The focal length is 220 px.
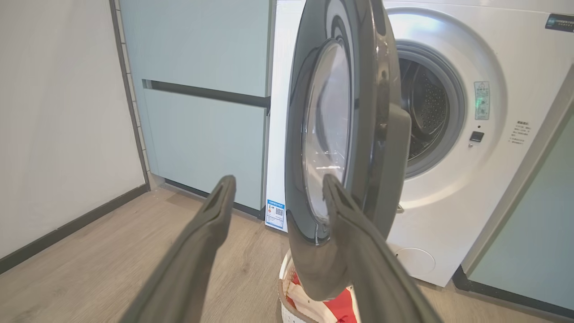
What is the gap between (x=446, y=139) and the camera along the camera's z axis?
1.655 ft

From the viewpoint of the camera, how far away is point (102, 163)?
823 mm

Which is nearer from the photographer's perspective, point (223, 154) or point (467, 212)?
point (467, 212)

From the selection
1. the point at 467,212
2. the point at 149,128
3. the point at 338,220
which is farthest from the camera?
the point at 149,128

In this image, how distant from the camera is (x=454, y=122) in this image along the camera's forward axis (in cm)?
48.5

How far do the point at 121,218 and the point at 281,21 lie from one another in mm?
932

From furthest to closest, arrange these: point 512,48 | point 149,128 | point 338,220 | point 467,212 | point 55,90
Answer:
point 149,128
point 55,90
point 467,212
point 512,48
point 338,220

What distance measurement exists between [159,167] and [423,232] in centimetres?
101.4

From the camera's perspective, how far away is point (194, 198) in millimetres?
1016

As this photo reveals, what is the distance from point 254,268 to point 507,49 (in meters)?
0.82

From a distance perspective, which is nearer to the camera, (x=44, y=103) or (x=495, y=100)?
(x=495, y=100)

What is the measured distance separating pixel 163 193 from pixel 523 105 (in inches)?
49.46

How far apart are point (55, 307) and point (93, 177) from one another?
0.43m

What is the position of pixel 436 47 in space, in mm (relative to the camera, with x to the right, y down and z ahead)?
(311, -222, 449)

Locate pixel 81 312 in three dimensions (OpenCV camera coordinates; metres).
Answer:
(-0.532, 0.411, 0.536)

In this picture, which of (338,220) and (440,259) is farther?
(440,259)

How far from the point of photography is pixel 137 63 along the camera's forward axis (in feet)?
2.53

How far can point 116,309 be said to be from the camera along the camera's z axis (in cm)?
55.7

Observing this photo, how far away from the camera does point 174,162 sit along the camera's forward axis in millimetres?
906

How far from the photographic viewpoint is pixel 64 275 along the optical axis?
0.62 meters

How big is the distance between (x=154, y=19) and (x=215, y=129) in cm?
38.1

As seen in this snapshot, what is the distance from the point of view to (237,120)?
2.292 feet

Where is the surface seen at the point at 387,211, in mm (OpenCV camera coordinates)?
(71, 40, 155)
